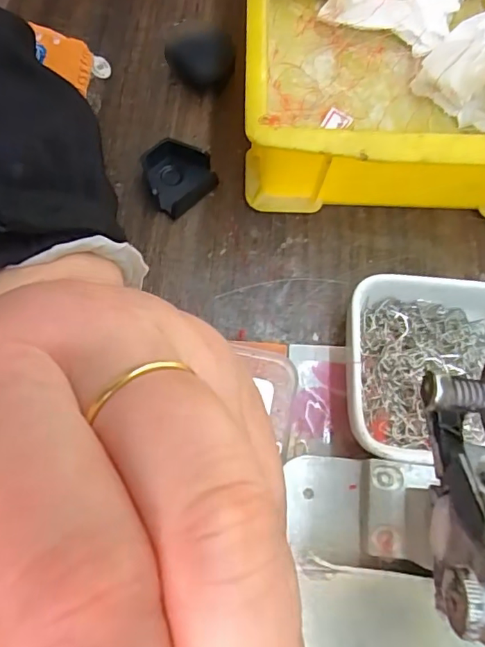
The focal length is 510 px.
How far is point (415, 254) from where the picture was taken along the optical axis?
10.96 inches

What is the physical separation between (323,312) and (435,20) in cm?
19.9

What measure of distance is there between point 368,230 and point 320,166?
0.211ft

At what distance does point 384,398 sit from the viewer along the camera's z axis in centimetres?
23.9

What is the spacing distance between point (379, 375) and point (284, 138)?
0.384 ft

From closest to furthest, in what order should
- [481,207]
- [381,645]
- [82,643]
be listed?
[82,643] → [381,645] → [481,207]

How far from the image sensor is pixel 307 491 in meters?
0.224

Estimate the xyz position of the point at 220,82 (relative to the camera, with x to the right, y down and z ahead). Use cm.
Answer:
(-1.3, -15.5, 30.5)

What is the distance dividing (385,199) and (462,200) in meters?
0.041

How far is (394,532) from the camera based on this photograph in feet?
0.692

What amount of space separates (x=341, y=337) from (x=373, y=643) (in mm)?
124

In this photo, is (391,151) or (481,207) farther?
(481,207)

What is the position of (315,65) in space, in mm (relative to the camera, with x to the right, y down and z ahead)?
(47, -167, 304)

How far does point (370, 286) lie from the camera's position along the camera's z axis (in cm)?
24.0

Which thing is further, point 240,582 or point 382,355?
point 382,355

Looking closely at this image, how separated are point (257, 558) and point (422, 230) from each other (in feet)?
0.811

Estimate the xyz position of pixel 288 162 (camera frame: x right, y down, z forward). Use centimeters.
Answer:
(2.2, -7.7, 23.0)

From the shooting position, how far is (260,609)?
0.229 ft

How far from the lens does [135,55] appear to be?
30.5 cm

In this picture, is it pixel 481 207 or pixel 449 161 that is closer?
pixel 449 161

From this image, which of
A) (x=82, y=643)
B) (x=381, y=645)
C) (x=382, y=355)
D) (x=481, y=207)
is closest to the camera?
(x=82, y=643)

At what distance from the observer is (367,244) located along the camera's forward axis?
27.7cm

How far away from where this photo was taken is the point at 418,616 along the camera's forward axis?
20.9 cm
